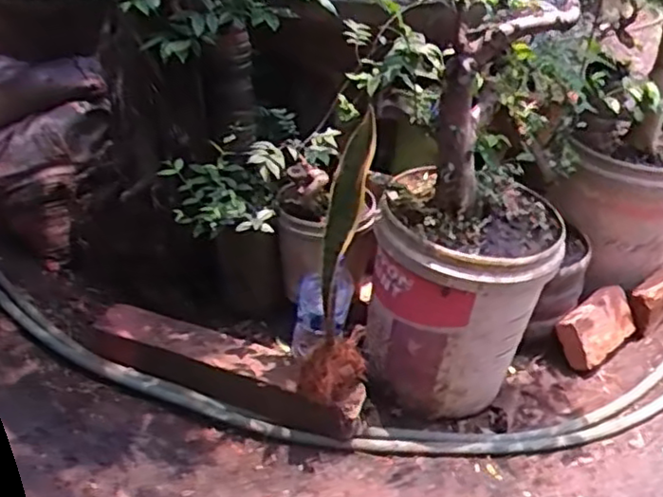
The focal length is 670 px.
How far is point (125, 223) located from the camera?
53.63 inches

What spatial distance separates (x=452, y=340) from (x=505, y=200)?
0.882 feet

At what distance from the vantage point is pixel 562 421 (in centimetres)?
126.1

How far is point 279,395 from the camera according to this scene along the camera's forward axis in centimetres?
117.1

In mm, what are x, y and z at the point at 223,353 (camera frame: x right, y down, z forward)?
(-195, 189, 1215)

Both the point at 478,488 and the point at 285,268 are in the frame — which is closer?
the point at 478,488

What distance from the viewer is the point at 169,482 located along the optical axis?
1108 millimetres

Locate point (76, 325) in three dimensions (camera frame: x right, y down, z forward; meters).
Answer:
(-0.526, 0.159, 1.388)

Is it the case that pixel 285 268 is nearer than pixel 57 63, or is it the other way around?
pixel 285 268

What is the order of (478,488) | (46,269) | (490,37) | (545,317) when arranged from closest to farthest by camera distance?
(490,37)
(478,488)
(545,317)
(46,269)

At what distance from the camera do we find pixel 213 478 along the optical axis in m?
1.12

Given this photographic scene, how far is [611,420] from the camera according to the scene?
1.25m

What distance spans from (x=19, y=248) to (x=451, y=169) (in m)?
1.10

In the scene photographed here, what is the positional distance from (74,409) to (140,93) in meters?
0.60

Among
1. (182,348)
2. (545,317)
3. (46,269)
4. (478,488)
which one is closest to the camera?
(478,488)

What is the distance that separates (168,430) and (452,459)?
504 mm

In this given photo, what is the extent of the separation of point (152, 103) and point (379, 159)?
54.9 cm

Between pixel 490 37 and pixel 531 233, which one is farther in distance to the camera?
pixel 531 233

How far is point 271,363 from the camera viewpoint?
1198mm

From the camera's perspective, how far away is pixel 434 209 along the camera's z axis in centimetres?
111.2

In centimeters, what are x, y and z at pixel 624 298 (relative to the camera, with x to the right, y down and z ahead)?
(62.9, 10.7, 144.4)

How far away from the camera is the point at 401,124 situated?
1.51 meters

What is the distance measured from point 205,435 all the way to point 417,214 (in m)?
0.54
